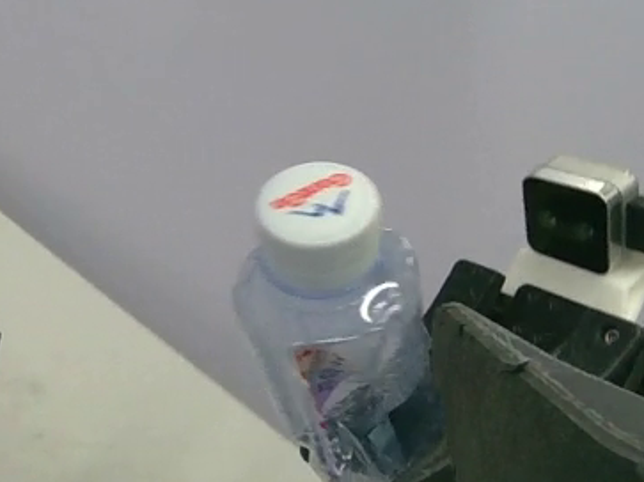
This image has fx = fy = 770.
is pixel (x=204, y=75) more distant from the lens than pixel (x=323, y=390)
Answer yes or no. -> Yes
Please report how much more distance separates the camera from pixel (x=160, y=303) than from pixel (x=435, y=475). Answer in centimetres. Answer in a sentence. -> Along the optical axis, pixel (x=160, y=303) is offset behind pixel (x=435, y=475) by 62 cm.
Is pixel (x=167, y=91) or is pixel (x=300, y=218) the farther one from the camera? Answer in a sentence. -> Of pixel (x=167, y=91) and pixel (x=300, y=218), the camera is farther from pixel (x=167, y=91).
